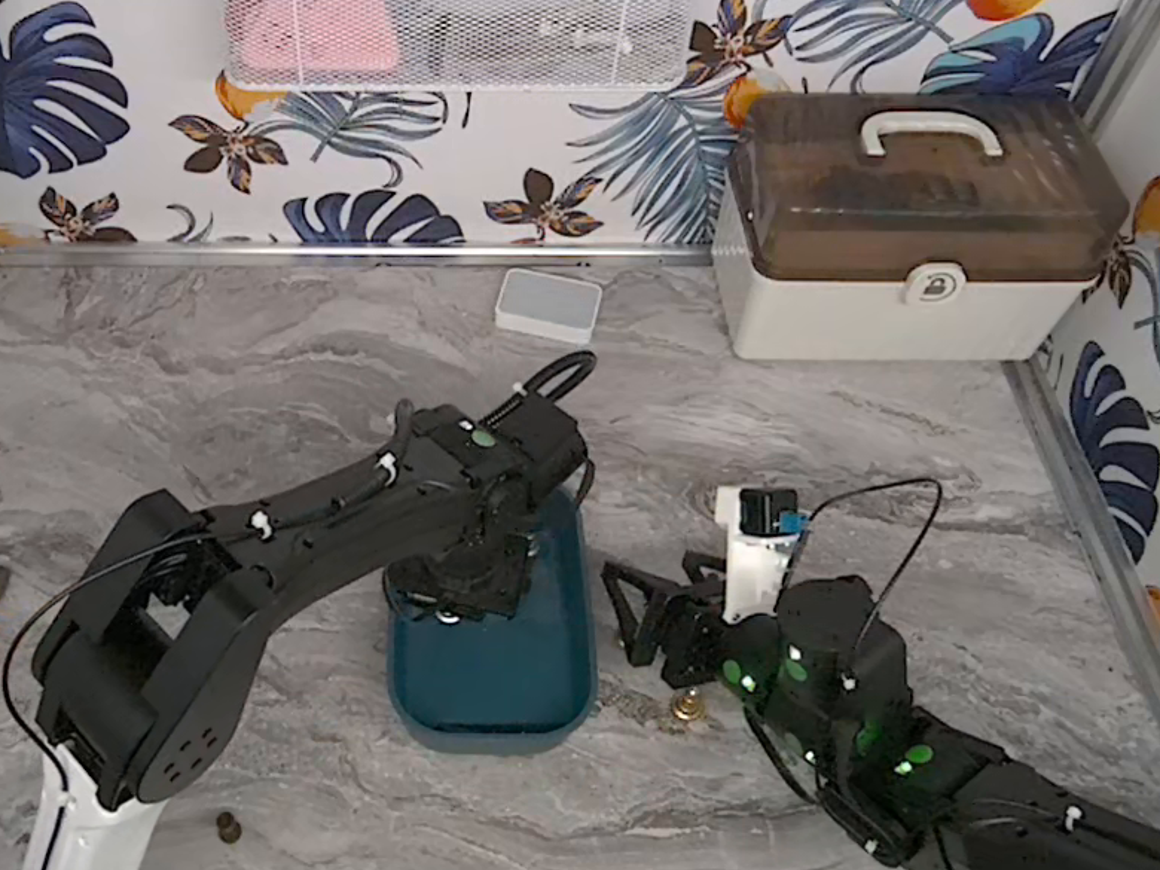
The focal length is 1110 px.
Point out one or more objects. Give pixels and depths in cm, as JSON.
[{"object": "small white square box", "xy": [553, 305], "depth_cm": 117.4}, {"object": "pink triangle item", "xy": [317, 21], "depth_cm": 89.9}, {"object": "white box with brown lid", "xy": [854, 226], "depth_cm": 104.6}]
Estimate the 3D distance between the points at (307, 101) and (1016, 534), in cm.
79.6
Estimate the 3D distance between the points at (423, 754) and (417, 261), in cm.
57.9
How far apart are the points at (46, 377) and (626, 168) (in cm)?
64.8
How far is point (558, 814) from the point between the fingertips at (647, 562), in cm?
20.9
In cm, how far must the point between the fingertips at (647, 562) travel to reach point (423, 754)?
23.8
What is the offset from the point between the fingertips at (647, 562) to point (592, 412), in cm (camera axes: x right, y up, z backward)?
-0.1, 10.6, -26.0
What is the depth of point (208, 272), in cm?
123.0
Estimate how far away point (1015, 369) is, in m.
1.16
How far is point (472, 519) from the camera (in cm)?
67.5
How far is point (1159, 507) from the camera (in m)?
1.02
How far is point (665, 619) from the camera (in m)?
0.75
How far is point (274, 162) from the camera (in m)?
1.20
